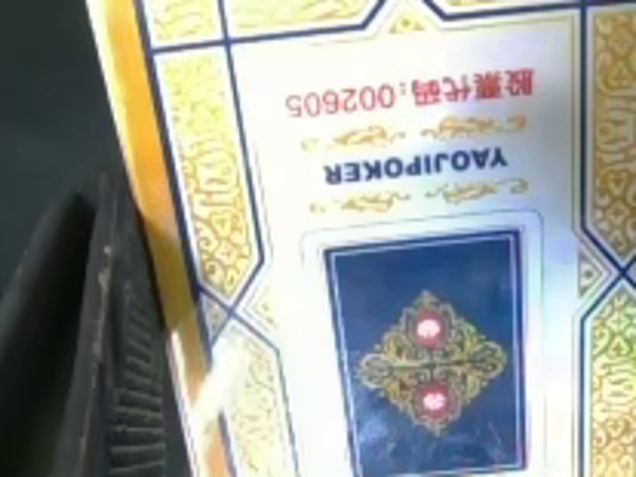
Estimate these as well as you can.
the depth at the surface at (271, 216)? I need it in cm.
11.1 cm
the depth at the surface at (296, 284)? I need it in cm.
11.6 cm
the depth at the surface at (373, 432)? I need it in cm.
12.7 cm
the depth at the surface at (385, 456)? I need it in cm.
12.9 cm
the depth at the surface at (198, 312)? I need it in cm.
11.8 cm
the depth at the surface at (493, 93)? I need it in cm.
10.5 cm
